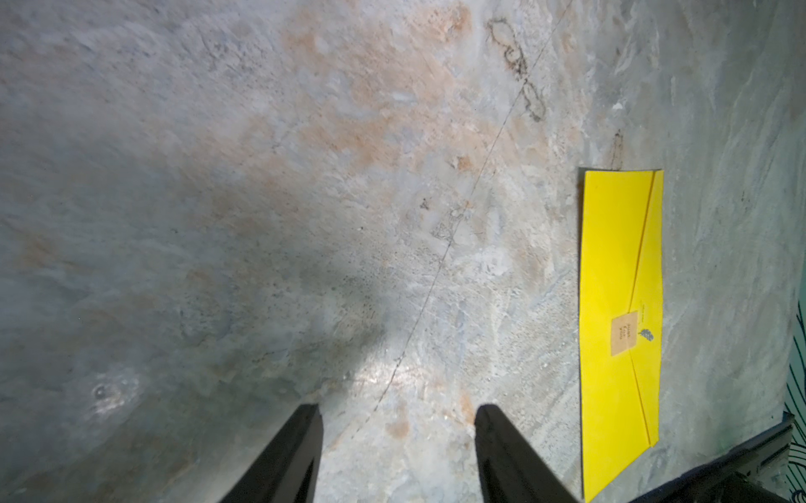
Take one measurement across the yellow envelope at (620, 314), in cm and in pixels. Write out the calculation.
True size: about 22.1 cm
Edge pixels: (620, 472), (621, 172)
Size in pixels = sqrt((621 - 620)^2 + (472 - 172)^2) = 300 px
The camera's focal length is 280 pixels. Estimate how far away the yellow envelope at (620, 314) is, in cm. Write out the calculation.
Distance = focal length * true size / size in pixels = 280 * 22.1 / 300 = 20.6 cm
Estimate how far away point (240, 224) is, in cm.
10.0
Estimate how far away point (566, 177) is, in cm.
17.6
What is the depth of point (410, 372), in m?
0.135
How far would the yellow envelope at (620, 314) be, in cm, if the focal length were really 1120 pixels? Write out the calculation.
Distance = focal length * true size / size in pixels = 1120 * 22.1 / 300 = 82.5 cm
